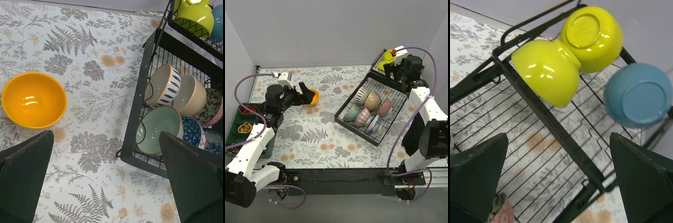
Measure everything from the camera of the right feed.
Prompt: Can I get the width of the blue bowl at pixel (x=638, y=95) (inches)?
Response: 4.3 in.

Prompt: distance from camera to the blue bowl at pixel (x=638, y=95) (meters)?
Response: 0.283 m.

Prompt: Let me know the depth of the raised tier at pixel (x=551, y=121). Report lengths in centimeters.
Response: 26.1 cm.

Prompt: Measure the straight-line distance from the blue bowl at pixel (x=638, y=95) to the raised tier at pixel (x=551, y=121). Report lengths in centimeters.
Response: 14.3 cm.

